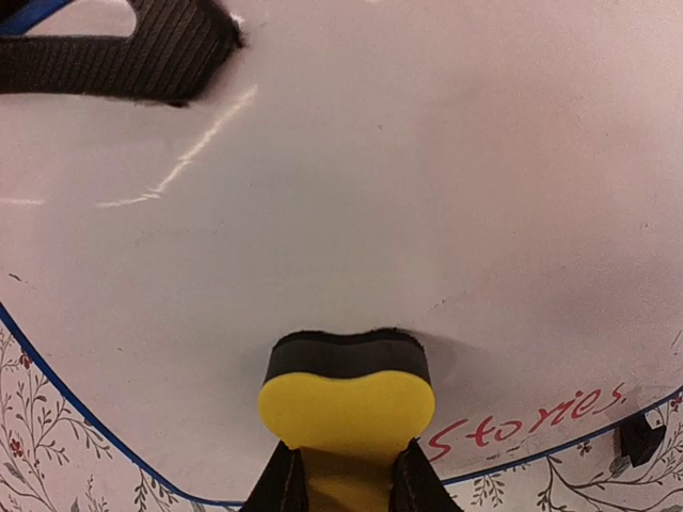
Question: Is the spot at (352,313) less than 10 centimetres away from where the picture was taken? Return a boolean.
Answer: true

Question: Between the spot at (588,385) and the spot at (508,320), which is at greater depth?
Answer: the spot at (588,385)

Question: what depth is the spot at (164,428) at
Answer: 11 centimetres

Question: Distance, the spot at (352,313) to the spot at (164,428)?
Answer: 9 centimetres

